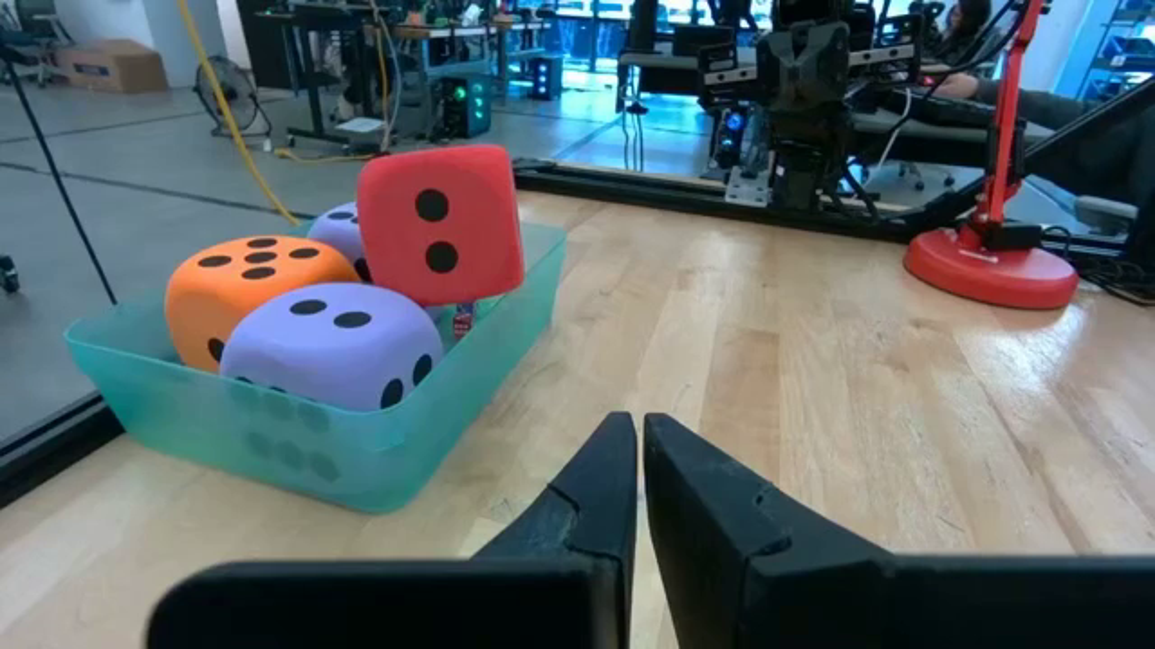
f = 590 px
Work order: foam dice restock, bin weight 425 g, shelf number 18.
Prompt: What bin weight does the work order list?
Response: 425 g

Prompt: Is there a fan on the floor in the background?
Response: Yes, there's a fan there.

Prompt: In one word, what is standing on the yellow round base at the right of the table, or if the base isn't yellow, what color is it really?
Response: Red

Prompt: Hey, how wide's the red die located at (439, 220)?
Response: The red die located at (439, 220): about 3 inches.

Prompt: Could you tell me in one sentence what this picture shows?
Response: A black gripper reaches over a wooden tabletop beside a teal bin of big colorful dice, with a busy workshop full of equipment in the background.

